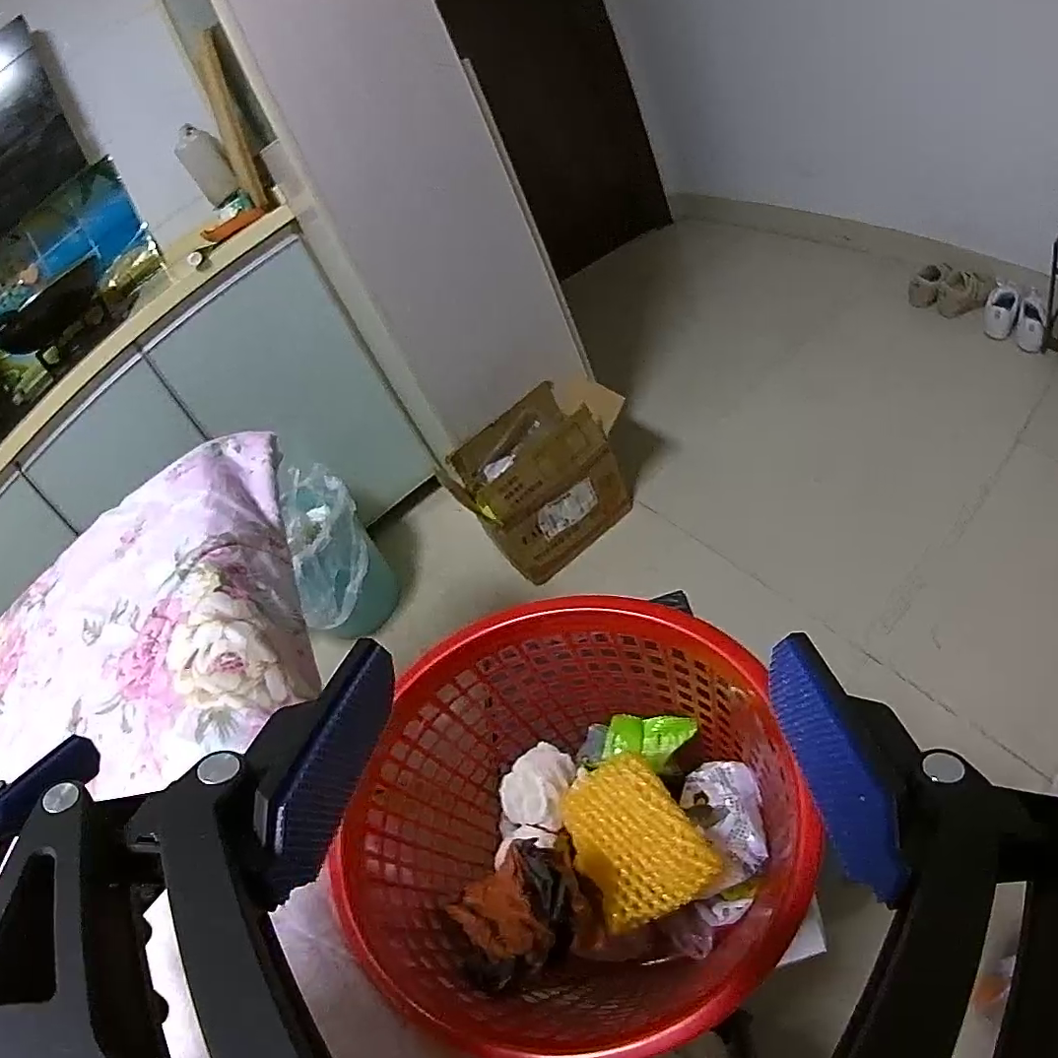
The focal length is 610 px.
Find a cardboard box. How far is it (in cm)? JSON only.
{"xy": [554, 488], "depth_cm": 108.1}
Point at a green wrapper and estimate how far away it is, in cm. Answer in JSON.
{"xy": [647, 734], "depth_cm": 29.4}
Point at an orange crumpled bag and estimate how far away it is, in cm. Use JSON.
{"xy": [504, 911], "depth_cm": 22.5}
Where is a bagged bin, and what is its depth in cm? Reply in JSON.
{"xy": [332, 547], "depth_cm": 106.7}
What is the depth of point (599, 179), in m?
1.999
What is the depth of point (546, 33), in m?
1.598
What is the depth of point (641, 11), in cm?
158.1
